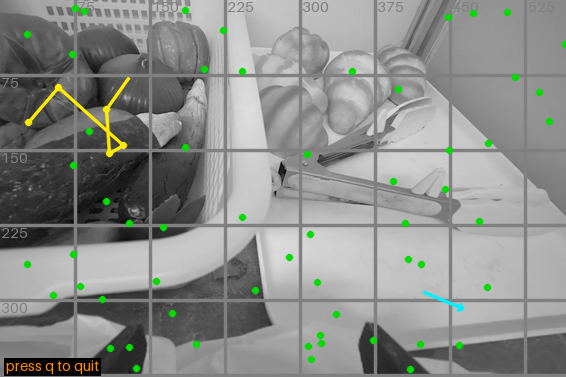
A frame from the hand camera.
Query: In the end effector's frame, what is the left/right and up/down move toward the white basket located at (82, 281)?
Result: Left: 4.6 centimetres; up: 3.5 centimetres.
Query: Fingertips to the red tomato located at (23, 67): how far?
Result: Around 21.2 centimetres.
